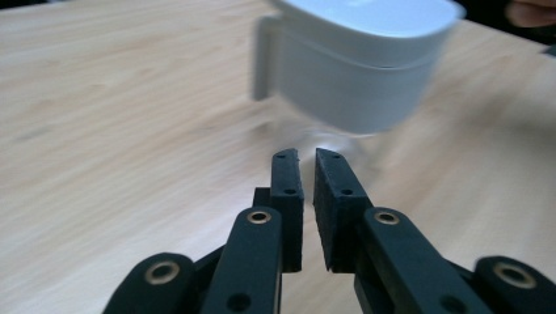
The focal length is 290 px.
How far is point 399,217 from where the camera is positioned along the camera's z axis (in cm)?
7.2

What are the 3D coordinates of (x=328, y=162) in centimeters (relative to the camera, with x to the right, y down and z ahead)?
(1.8, 0.2, 10.0)

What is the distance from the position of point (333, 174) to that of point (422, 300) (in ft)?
0.155

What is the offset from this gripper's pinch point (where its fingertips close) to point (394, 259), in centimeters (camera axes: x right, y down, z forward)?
(1.4, 1.3, -5.6)

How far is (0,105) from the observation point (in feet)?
0.776

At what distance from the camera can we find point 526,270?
0.056 metres

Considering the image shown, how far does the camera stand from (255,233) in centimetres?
6.6

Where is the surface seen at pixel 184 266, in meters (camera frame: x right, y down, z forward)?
(-0.019, 0.022, 0.058)

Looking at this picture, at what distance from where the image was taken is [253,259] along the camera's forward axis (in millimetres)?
57

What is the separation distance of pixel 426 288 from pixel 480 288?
1.5 cm

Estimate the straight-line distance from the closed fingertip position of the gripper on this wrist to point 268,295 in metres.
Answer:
0.067

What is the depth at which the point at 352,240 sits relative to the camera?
80 mm

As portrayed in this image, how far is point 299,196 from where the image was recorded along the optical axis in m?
0.080

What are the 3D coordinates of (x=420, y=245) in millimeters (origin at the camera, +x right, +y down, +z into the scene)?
(31, 19, 62)

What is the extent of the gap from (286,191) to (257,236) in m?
0.021

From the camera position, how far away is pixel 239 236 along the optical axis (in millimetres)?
64

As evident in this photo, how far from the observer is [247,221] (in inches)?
2.76

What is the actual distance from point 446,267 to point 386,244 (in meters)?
0.012

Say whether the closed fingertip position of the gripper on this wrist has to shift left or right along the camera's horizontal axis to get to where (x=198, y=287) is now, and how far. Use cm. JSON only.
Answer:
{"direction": "left", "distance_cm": 2.6}
